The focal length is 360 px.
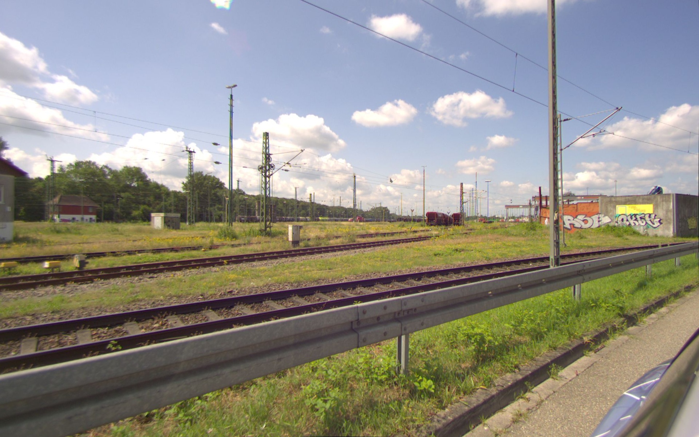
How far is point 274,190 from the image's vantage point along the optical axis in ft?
106

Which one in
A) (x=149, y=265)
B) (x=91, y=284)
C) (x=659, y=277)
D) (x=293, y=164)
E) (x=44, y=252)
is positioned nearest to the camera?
(x=659, y=277)

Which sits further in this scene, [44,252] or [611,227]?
[611,227]

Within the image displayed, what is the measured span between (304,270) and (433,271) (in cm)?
403

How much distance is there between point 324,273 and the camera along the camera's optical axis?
10.6 meters

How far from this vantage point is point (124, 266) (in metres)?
12.3

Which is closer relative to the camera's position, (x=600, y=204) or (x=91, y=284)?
(x=91, y=284)

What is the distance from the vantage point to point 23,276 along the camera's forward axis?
11.1 m

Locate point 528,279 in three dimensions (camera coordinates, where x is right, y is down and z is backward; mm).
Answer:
(5071, 1735, -9995)

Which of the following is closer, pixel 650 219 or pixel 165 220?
pixel 650 219

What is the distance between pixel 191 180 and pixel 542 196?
51.0 meters

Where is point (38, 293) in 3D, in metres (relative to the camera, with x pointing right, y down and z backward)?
(-7.34, 1.83, -8.66)

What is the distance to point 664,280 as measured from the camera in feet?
22.8

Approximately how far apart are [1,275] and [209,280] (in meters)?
6.90

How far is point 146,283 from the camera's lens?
9.47 meters

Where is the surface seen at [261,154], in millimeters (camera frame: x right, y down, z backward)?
(-7271, -5060, -31624)

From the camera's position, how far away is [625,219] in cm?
3662

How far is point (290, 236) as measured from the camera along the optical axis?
23059mm

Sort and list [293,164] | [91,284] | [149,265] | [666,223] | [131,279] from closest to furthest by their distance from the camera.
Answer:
1. [91,284]
2. [131,279]
3. [149,265]
4. [293,164]
5. [666,223]

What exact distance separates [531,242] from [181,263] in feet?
66.9

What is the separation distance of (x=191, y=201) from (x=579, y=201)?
5354cm

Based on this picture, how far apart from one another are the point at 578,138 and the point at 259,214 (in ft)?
76.6

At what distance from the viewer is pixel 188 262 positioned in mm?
14267
